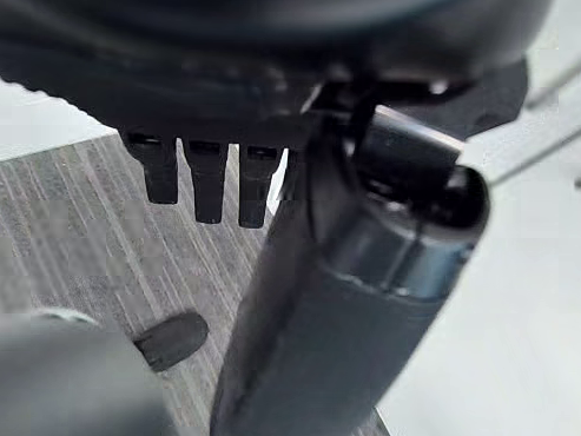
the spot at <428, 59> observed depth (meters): 0.052
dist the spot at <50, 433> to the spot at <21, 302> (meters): 0.617
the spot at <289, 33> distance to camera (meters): 0.050
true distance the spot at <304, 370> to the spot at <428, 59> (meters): 0.054
